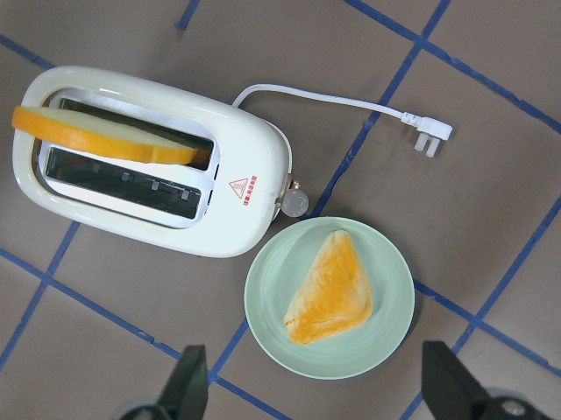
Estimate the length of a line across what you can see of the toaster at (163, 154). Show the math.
Actual span ≈ 12.9 cm
Opposite edges: (139, 240), (182, 90)
Span in pixels = √((182 − 139)² + (240 − 90)²) = 156 px
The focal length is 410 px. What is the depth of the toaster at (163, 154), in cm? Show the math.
Distance from the camera = focal length × actual span / span in pixels = 410 × 12.9 / 156 = 33.9 cm
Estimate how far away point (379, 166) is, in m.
0.477
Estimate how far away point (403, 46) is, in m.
0.457
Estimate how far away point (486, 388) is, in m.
0.506
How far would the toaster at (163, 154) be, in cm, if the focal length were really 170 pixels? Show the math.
Distance from the camera = focal length × actual span / span in pixels = 170 × 12.9 / 156 = 14.1 cm
